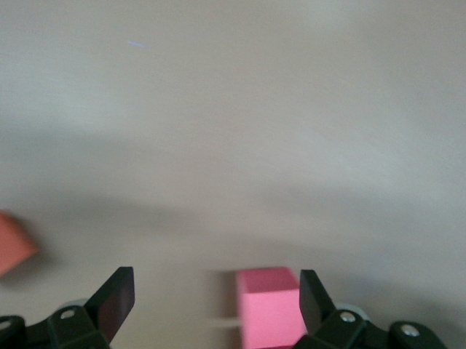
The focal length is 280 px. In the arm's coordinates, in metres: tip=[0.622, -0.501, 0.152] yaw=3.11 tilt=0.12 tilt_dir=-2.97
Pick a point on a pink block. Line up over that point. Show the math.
Pink block: pixel (269, 312)
Going straight down, the gripper lands at: (209, 224)
Offset right in the picture ~ 0.054 m
Offset up in the picture ~ -0.076 m
Picture right, in the arm's axes = (cos(yaw), sin(yaw)) = (cos(3.11), sin(3.11)) = (-1.000, 0.032)
Picture up, in the arm's axes = (-sin(yaw), cos(yaw)) = (-0.032, -1.000)
Move = offset right * picture right + offset up * picture up = 0.054 * (-1.000, 0.032) + (-0.076) * (-0.032, -1.000) = (-0.052, 0.078) m
Goal = tip + move = (0.622, -0.501) + (-0.052, 0.078) = (0.570, -0.423) m
Length of the move = sqrt((-0.052)**2 + 0.078**2) = 0.094 m
Lined up before moving (within 0.02 m)? 0.094 >= 0.02, so no
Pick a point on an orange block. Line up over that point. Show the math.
Orange block: pixel (17, 246)
Going straight down, the gripper lands at: (209, 224)
Offset right in the picture ~ -0.203 m
Offset up in the picture ~ -0.015 m
Picture right, in the arm's axes = (cos(yaw), sin(yaw)) = (cos(3.11), sin(3.11)) = (-1.000, 0.032)
Picture up, in the arm's axes = (-sin(yaw), cos(yaw)) = (-0.032, -1.000)
Move = offset right * picture right + offset up * picture up = -0.203 * (-1.000, 0.032) + (-0.015) * (-0.032, -1.000) = (0.203, 0.009) m
Goal = tip + move = (0.622, -0.501) + (0.203, 0.009) = (0.825, -0.492) m
Length of the move = sqrt(0.203**2 + 0.009**2) = 0.203 m
Lined up before moving (within 0.02 m)? 0.203 >= 0.02, so no
